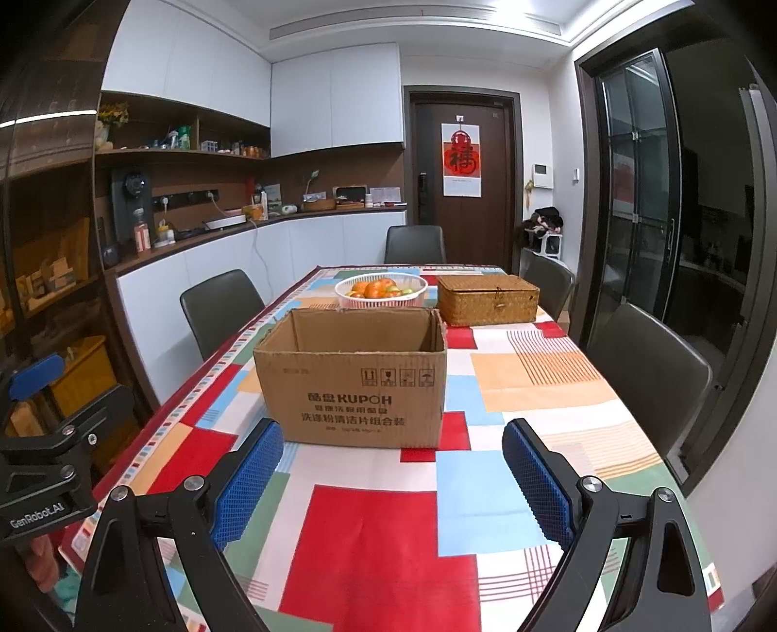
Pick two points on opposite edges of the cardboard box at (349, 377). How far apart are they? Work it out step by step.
Real span ≈ 20.2 cm
Edges: (349, 310), (351, 446)
Apparent span = √((351 - 349)² + (446 - 310)²) = 136 px
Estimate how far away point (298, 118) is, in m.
1.725
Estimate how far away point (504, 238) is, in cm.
248.4
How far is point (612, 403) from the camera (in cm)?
42.3
